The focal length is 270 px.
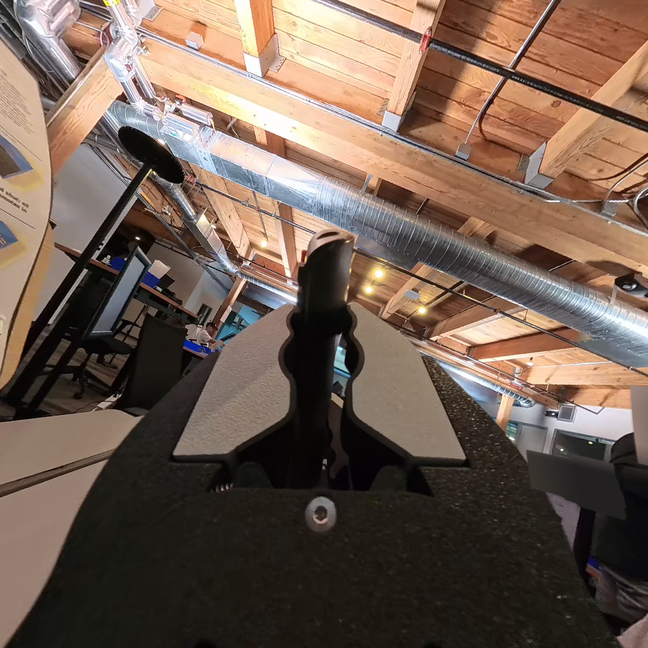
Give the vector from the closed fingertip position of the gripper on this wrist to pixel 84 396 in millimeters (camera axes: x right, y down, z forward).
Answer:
(-2302, 702, 2474)

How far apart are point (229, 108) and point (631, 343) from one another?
440.3cm

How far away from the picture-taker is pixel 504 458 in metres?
0.063

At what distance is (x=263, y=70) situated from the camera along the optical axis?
2270 millimetres

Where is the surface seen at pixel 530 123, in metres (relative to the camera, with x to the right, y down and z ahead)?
(1.583, -1.534, 2.082)

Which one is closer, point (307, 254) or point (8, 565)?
point (307, 254)

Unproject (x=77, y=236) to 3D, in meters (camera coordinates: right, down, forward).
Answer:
(-4.127, -1.458, 4.544)

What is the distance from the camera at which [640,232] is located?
2136 mm

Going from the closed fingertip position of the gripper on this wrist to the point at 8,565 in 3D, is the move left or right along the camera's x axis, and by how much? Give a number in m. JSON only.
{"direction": "left", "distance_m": 0.314}

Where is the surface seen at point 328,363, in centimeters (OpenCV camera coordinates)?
(0.2, 1.8, 12.6)

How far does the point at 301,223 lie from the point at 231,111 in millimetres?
2440

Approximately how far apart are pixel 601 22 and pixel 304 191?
209.8cm

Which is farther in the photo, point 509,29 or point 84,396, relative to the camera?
point 84,396

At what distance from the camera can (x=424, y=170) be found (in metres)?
2.236

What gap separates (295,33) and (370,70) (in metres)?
0.664

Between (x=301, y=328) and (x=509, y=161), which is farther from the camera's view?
(x=509, y=161)

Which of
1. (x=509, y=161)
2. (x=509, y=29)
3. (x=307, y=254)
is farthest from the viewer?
(x=509, y=161)

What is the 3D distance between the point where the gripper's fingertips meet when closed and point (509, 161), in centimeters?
298.8

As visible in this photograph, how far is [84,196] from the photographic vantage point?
4408mm

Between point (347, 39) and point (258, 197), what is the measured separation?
2.868m

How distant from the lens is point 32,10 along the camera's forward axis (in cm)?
191.3

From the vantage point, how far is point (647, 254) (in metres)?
2.163

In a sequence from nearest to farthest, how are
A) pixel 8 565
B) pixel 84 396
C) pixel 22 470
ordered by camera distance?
1. pixel 8 565
2. pixel 22 470
3. pixel 84 396

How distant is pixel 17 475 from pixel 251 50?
2949 mm

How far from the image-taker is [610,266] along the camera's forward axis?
2.285 meters

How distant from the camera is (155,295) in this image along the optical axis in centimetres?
245.0

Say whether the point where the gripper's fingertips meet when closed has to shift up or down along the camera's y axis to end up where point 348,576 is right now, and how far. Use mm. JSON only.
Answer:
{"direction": "down", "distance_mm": 47}
